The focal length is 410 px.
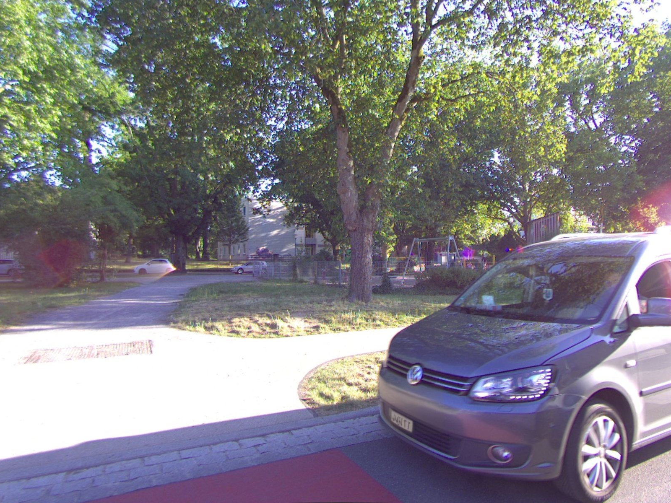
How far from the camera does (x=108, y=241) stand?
2056cm

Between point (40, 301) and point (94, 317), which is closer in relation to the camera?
point (94, 317)

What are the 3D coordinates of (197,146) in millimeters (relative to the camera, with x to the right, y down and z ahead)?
(-3109, -2273, 9384)

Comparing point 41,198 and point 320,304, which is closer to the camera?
point 320,304

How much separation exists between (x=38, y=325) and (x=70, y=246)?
9.12m

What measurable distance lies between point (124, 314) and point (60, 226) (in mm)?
8421

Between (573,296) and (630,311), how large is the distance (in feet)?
3.29

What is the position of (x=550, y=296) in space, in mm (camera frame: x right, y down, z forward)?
(2554, 509, 4856)

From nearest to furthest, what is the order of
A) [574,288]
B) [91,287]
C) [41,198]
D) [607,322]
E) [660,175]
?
1. [607,322]
2. [574,288]
3. [91,287]
4. [41,198]
5. [660,175]

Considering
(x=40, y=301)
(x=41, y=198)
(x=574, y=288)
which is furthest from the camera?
(x=41, y=198)

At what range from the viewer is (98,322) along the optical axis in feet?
26.7

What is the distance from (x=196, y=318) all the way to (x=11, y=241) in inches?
456

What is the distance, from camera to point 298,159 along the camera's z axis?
1334cm

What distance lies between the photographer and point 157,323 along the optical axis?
8.04m

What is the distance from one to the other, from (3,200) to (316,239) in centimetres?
5536

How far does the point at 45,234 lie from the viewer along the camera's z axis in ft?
49.6

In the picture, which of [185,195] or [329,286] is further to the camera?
[185,195]

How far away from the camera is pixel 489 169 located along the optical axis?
35.5m

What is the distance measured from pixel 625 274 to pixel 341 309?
19.8 feet

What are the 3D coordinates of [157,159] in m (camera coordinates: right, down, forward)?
(-4.36, -2.18, 10.24)

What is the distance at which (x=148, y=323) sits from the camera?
8.09 m

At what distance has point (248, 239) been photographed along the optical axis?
6211cm

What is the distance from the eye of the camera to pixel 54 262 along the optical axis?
1634cm
